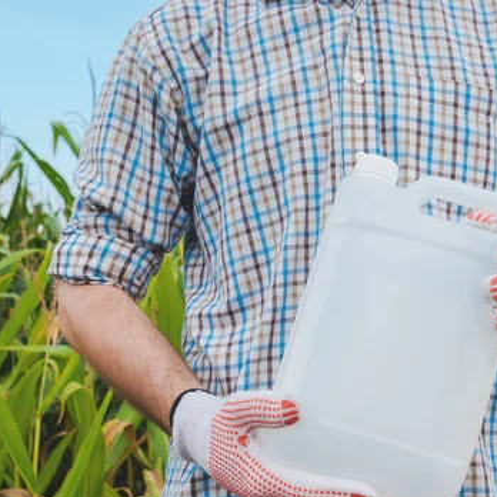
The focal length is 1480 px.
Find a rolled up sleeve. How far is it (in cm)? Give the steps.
Pixel: (129, 179)
Edges: (109, 284), (143, 30)
Apparent span = √((143 − 109)² + (284 − 30)²) = 256 px
Actual span ≈ 28.7 cm
Depth = focal length × actual span ÷ apparent span = 1480 × 28.7 ÷ 256 = 165.9 cm
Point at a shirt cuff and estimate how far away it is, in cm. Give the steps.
Pixel: (103, 263)
Edges: (53, 253), (156, 272)
Apparent span = √((156 − 53)² + (272 − 253)²) = 105 px
Actual span ≈ 11.6 cm
Depth = focal length × actual span ÷ apparent span = 1480 × 11.6 ÷ 105 = 163.5 cm
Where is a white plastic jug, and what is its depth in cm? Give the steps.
Pixel: (394, 339)
Edges: (372, 484), (423, 179)
Apparent span = √((423 − 372)² + (484 − 179)²) = 309 px
Actual span ≈ 27.5 cm
Depth = focal length × actual span ÷ apparent span = 1480 × 27.5 ÷ 309 = 131.7 cm
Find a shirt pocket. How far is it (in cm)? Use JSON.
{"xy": [452, 132], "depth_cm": 155.9}
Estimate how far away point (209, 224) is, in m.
1.622
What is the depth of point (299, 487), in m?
1.287
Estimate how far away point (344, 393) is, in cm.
129.9
